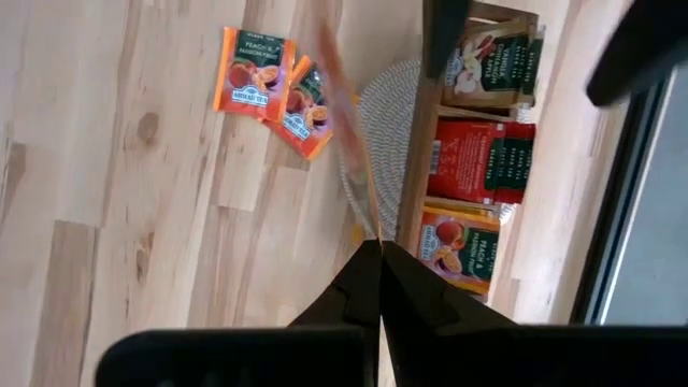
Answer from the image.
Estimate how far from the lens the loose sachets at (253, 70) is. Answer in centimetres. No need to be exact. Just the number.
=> 32
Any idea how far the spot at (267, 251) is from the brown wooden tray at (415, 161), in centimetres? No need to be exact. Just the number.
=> 17
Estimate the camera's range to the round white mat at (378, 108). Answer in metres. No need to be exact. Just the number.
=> 0.34
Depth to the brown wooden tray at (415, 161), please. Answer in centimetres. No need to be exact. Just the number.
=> 32
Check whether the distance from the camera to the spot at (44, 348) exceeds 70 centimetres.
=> no
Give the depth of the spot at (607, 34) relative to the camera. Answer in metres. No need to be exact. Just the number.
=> 0.36
